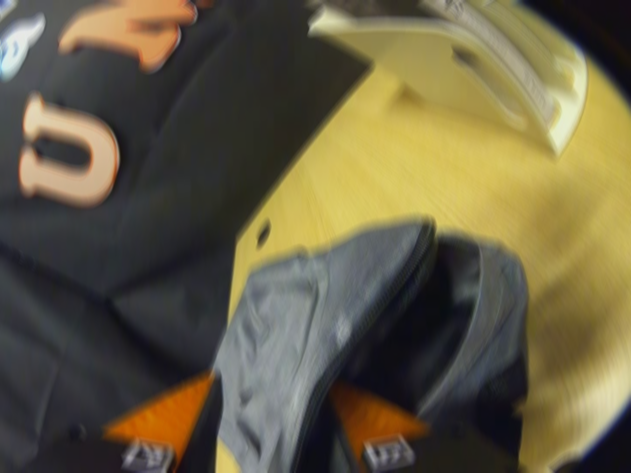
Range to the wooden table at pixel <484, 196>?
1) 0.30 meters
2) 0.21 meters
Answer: 2) 0.21 meters
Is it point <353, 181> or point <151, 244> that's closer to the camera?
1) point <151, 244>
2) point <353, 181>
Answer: 2) point <353, 181>
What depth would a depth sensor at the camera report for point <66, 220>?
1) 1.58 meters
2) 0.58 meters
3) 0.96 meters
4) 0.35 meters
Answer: 2) 0.58 meters
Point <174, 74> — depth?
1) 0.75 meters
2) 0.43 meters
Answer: 2) 0.43 meters
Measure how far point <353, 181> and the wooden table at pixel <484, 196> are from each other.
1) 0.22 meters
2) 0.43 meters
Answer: 1) 0.22 meters
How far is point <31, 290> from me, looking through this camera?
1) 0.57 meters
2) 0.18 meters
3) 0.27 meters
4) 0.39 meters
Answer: 1) 0.57 meters
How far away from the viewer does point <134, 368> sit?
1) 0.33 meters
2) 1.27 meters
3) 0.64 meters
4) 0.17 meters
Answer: 3) 0.64 meters
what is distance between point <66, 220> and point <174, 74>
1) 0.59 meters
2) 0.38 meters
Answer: 1) 0.59 meters
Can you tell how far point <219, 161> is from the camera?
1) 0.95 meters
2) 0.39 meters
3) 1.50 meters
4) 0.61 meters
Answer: 4) 0.61 meters
